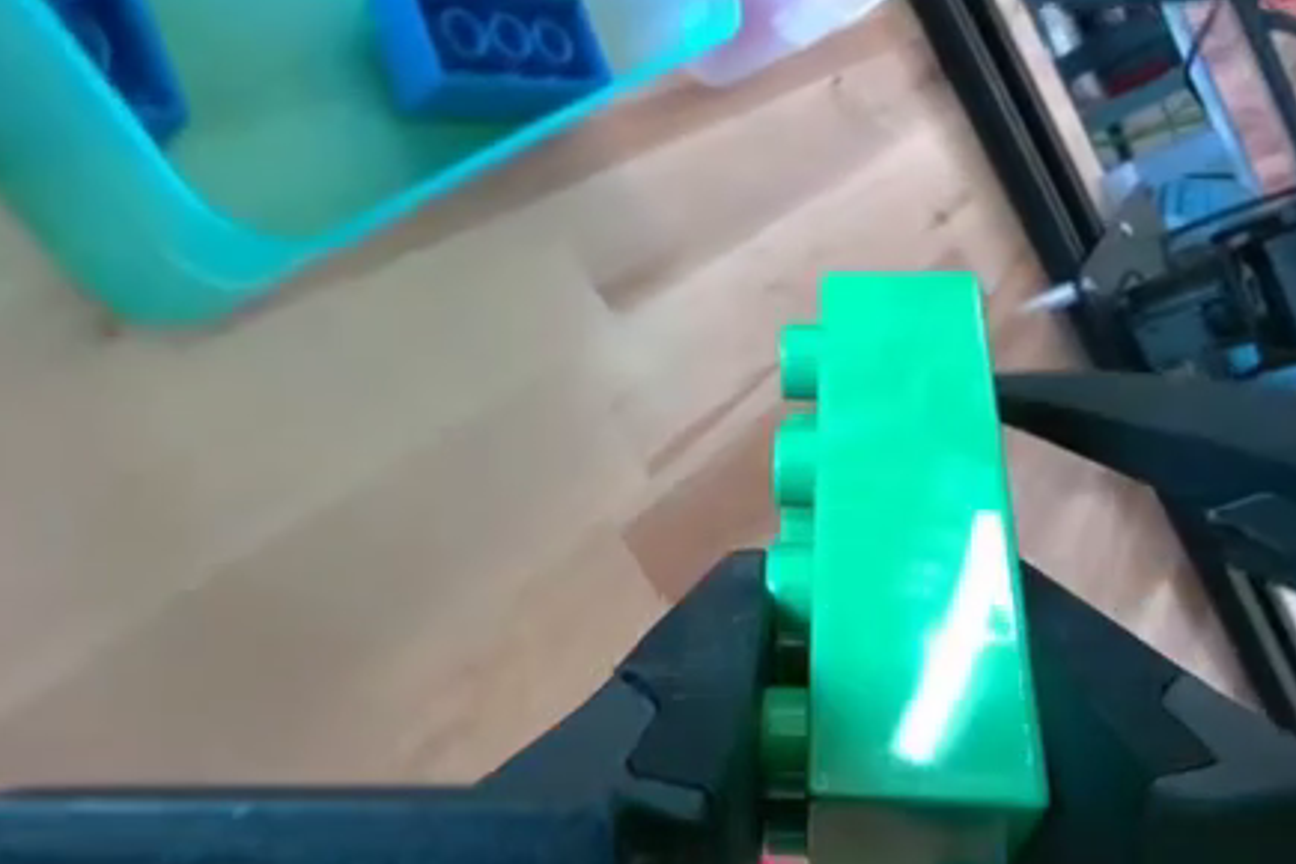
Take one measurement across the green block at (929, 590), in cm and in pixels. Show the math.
Real size ~ 2.3 cm
Opposite edges: (777, 610), (1019, 579)
Size in pixels = sqrt((1019 - 777)**2 + (610 - 579)**2) = 244 px
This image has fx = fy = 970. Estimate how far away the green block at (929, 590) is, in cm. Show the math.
Distance = focal length * real size / size in pixels = 970 * 2.3 / 244 = 9.1 cm
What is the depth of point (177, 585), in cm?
19.4
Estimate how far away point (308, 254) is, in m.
0.168
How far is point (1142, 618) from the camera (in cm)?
54.5
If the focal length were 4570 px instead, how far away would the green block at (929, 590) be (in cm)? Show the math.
Distance = focal length * real size / size in pixels = 4570 * 2.3 / 244 = 43.1 cm
